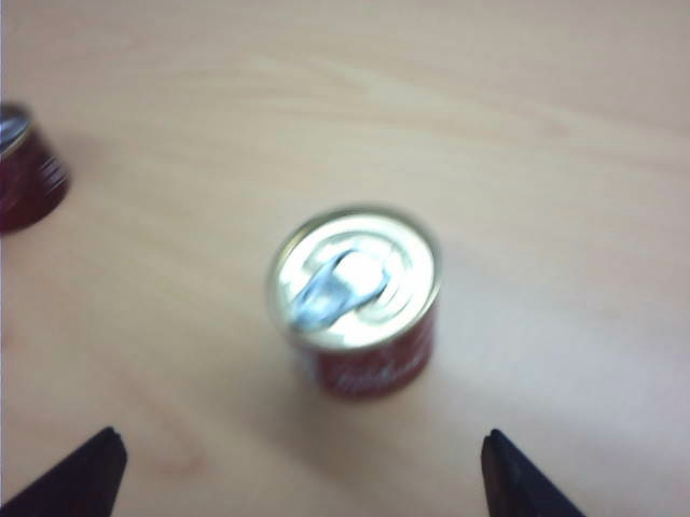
What is the depth value of point (176, 277) (centimeters)? -> 21.3
Need the farther of point (384, 183) and point (67, 424) from the camera. -> point (384, 183)
What depth would a depth sensor at the camera report for point (588, 396) (centimeters)? -> 16.1
Quick one: depth of point (179, 50) (centimeters)? -> 34.4
Estimate the real-world distance between point (453, 388) and point (384, 183). Give it in centimeters. -> 10.7
How much distance separates the camera from point (453, 388) (centimeters)? -> 16.7
please estimate depth for point (248, 489)
Give it in centimeters. -> 15.4
Estimate the true distance between point (588, 396) and point (248, 489). Give it in centimeters. -> 11.3
